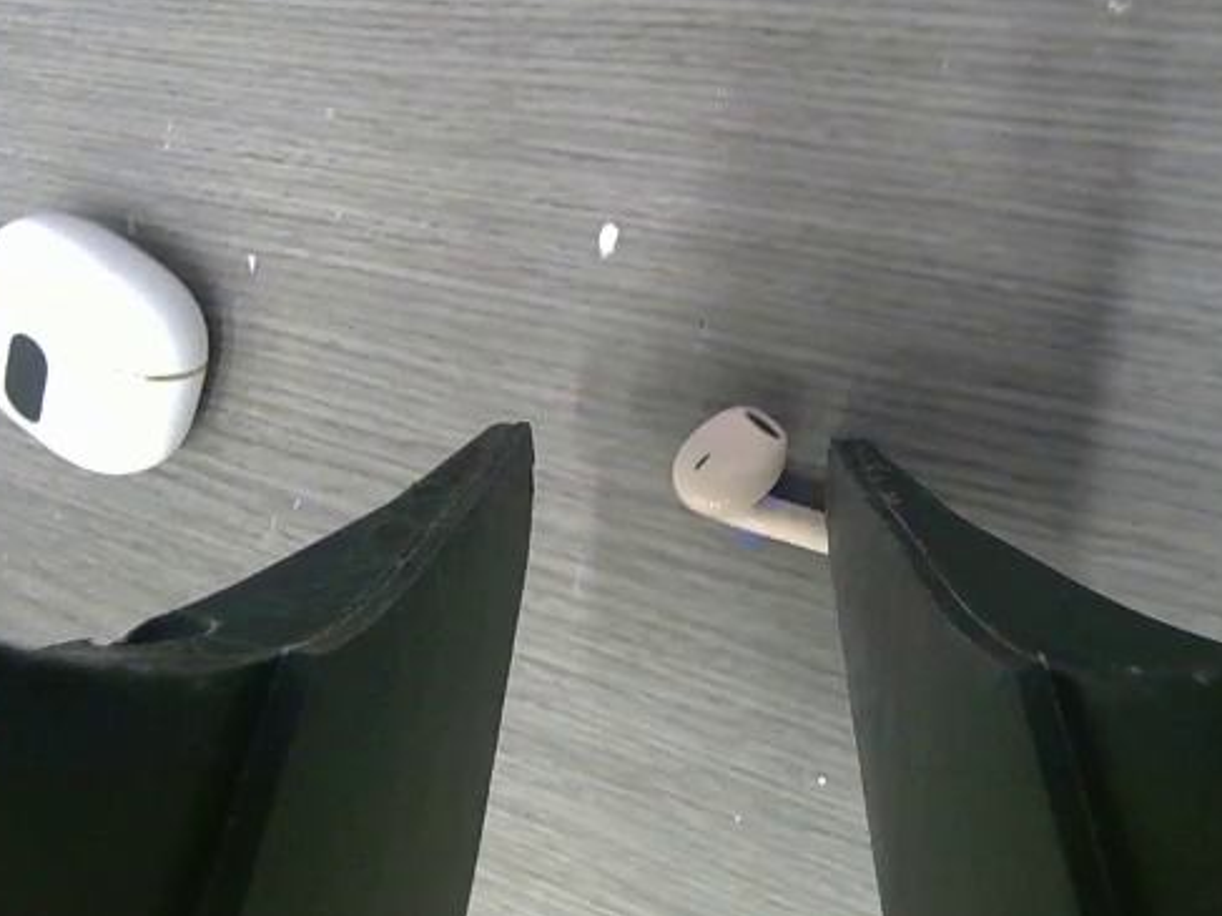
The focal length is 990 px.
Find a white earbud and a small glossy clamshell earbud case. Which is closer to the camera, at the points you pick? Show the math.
White earbud: pixel (731, 460), depth ≈ 15.0 cm
Small glossy clamshell earbud case: pixel (91, 342), depth ≈ 18.4 cm
Comparison: 15.0 < 18.4
Closer to the camera: white earbud
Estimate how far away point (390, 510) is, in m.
0.108
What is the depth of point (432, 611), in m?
0.096
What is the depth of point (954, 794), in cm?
7.8
